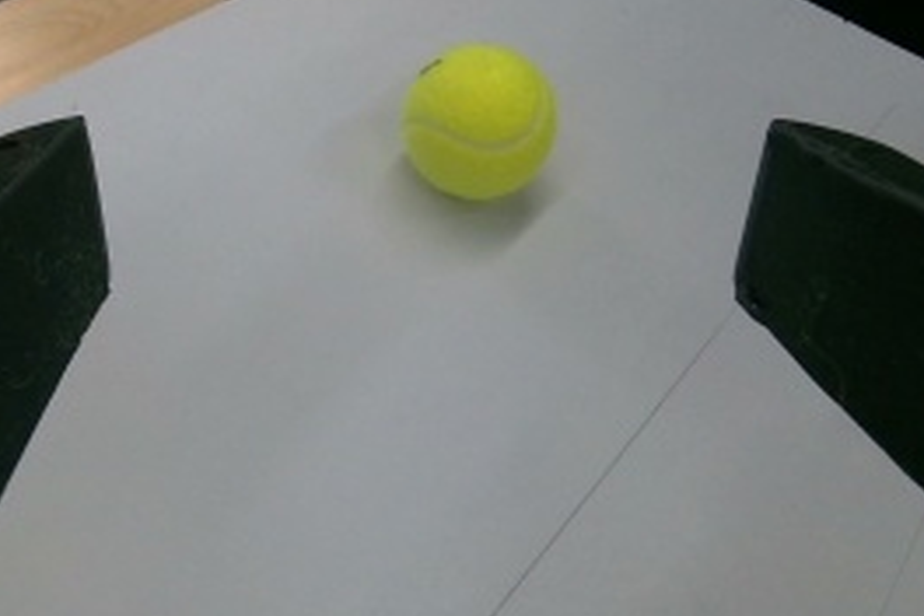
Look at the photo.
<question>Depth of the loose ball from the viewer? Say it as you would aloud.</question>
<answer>Thirty centimetres</answer>
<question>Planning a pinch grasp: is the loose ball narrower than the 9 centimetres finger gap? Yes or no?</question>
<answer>Yes</answer>
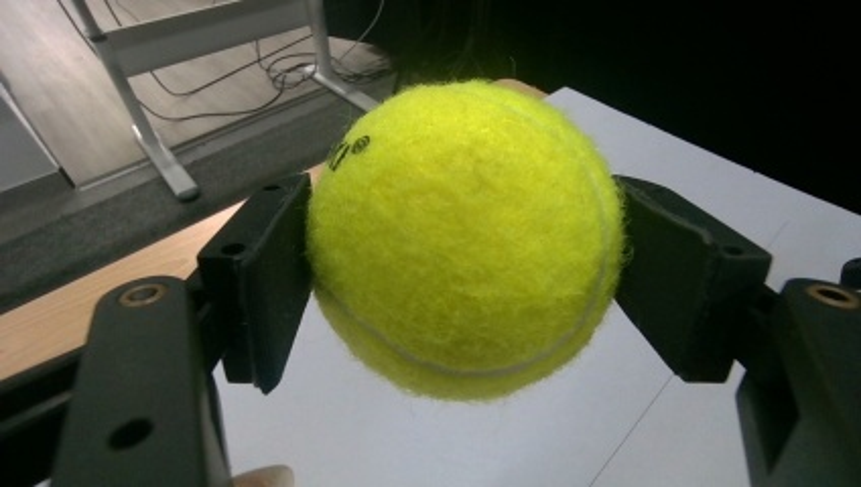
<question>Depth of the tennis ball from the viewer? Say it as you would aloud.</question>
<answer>Eight centimetres</answer>
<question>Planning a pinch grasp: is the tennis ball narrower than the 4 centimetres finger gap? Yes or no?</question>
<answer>No</answer>
